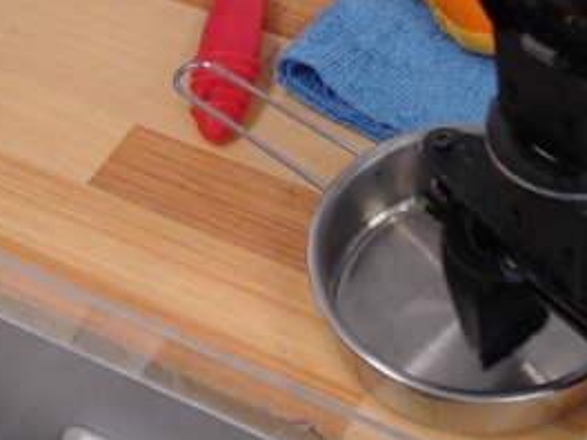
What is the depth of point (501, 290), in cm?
36.2
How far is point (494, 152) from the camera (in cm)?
29.3
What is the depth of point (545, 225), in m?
0.307
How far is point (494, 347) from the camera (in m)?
0.379
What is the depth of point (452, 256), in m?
0.353
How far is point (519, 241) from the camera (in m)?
0.323
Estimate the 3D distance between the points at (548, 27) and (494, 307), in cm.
12.0
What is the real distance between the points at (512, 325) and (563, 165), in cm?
10.6
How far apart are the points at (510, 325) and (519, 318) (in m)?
0.004
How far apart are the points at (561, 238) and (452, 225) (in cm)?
5.3
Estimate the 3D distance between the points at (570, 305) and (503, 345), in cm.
5.0
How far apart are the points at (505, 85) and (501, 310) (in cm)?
10.4
